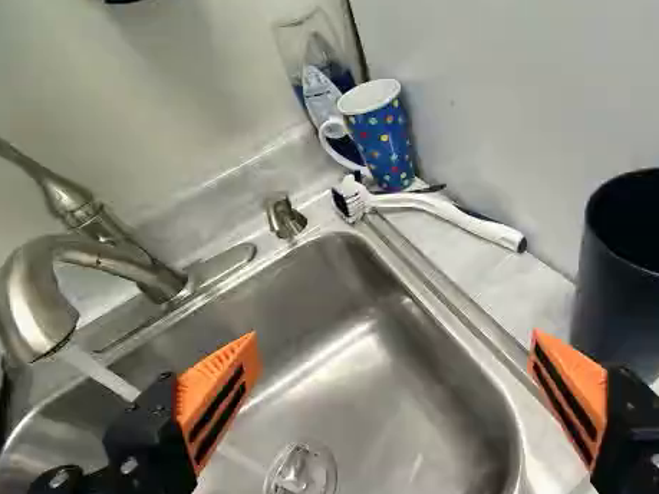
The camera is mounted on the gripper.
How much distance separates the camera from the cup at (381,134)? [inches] I'd say 18.0 in.
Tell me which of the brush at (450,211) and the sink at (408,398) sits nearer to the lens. The brush is in front.
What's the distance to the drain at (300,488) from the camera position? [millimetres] 498 mm or so.
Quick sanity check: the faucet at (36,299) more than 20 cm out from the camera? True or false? true
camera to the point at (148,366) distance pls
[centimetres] Roughly 53.9 cm.
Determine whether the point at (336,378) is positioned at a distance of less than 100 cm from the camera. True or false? true
